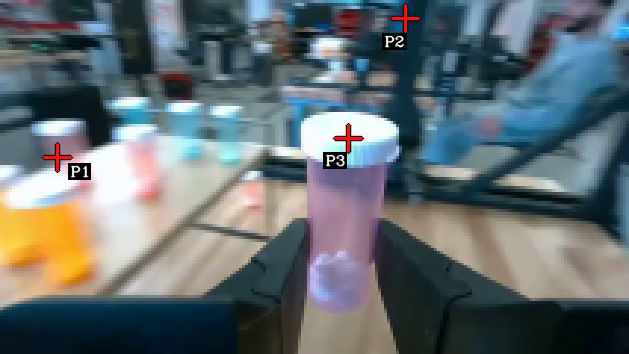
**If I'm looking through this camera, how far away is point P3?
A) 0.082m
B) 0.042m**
A

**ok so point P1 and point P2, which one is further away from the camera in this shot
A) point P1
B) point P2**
B

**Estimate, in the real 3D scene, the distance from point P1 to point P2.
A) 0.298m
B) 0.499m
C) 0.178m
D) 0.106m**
B

